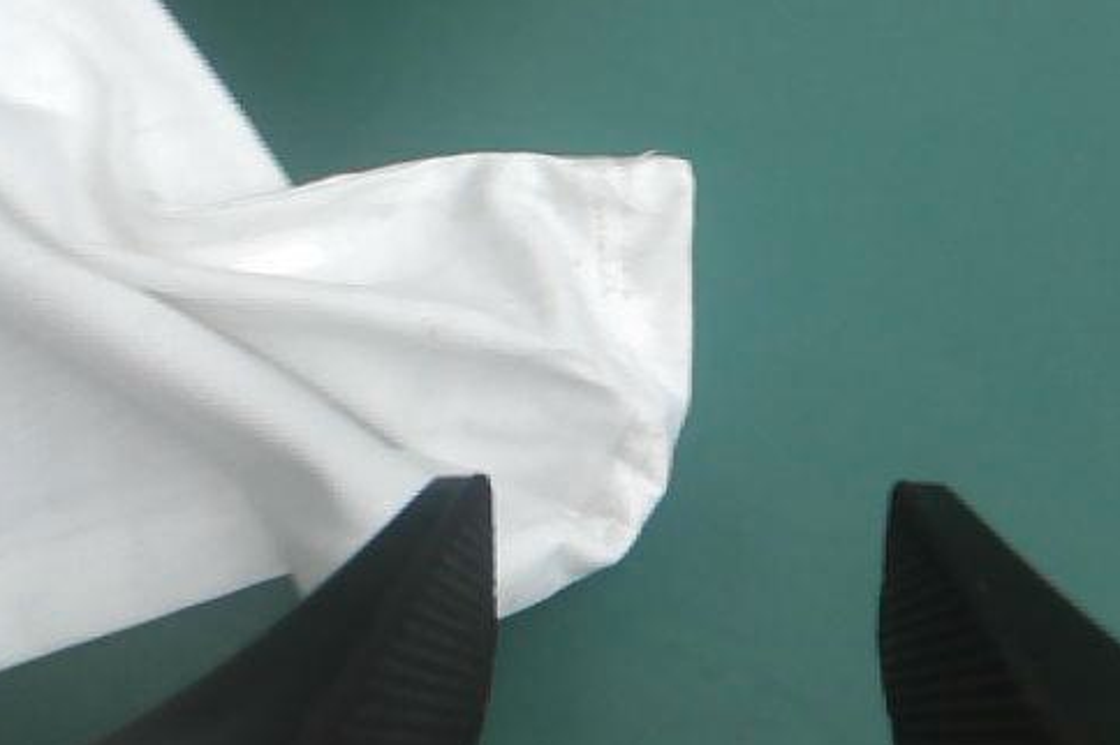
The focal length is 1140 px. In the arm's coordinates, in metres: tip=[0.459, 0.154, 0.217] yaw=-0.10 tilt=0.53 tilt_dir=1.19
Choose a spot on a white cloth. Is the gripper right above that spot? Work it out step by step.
White cloth: at (214, 362)
Where the gripper would land: (586, 495)
Gap right in the image ~ -0.074 m
Gap up in the image ~ 0.026 m
Image right, in the arm's axes = (cos(yaw), sin(yaw)) = (cos(-0.10), sin(-0.10)) = (0.995, -0.100)
Image up, in the arm's axes = (-sin(yaw), cos(yaw)) = (0.100, 0.995)
Move = gap right * image right + gap up * image up = -0.074 * (0.995, -0.100) + 0.026 * (0.100, 0.995) = (-0.071, 0.033) m
New position = tip + move = (0.459, 0.154) + (-0.071, 0.033) = (0.388, 0.187) m
Length of the move = sqrt((-0.071)**2 + 0.033**2) = 0.078 m
Lined up (within 0.02 m)? 0.078 >= 0.02, so no
